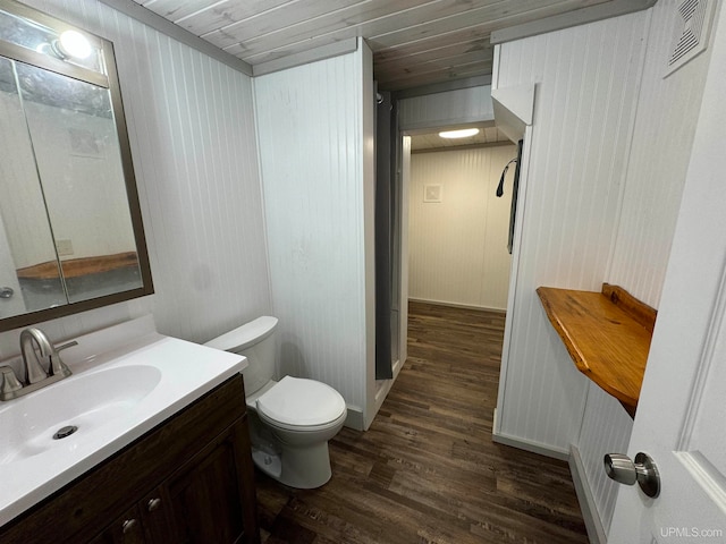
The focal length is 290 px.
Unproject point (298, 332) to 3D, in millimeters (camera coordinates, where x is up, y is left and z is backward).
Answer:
(-411, 434, -1949)

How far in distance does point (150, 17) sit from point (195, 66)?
0.22 metres

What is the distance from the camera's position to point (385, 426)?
1930mm

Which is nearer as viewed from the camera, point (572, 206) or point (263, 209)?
point (572, 206)

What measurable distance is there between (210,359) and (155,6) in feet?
4.80

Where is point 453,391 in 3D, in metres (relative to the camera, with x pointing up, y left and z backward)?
(-0.95, -0.72, -2.28)

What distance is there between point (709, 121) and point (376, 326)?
1.87 m

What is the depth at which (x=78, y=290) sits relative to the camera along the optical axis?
3.48ft

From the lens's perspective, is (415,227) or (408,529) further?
(415,227)

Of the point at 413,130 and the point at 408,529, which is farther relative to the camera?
the point at 413,130

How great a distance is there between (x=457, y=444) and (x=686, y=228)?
5.74 ft

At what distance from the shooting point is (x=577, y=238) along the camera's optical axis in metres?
1.40

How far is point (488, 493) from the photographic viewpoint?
4.79 ft

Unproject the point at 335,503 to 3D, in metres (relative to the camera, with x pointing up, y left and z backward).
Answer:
(-1.14, 0.14, -1.42)

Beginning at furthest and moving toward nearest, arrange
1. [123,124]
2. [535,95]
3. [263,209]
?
1. [263,209]
2. [535,95]
3. [123,124]

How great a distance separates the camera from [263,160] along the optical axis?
5.85 ft

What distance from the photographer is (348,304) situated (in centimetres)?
174

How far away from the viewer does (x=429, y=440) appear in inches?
71.2

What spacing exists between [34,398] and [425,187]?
4007 mm

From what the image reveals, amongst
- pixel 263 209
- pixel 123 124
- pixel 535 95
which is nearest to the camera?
pixel 123 124

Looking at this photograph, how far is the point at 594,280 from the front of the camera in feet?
4.62

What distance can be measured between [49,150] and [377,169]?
5.02ft

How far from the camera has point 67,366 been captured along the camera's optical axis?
1.00 metres
